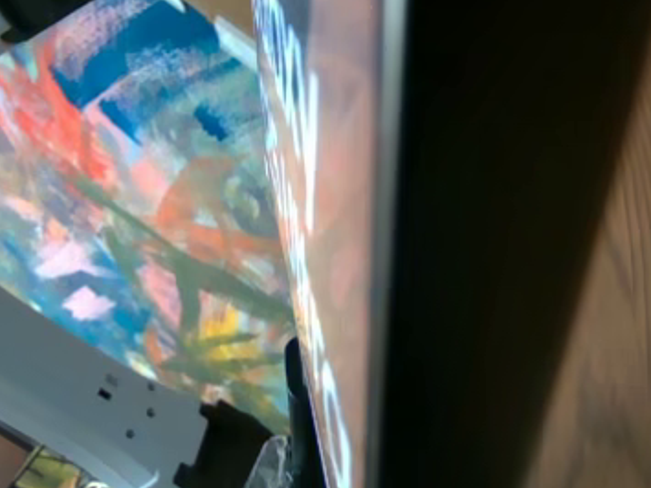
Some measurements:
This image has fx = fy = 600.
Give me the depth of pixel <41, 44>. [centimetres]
89.1

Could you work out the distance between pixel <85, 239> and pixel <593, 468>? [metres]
1.065

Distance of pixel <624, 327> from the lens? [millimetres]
358

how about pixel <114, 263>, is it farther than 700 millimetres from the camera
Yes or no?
yes

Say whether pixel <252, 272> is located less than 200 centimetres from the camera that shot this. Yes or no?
yes

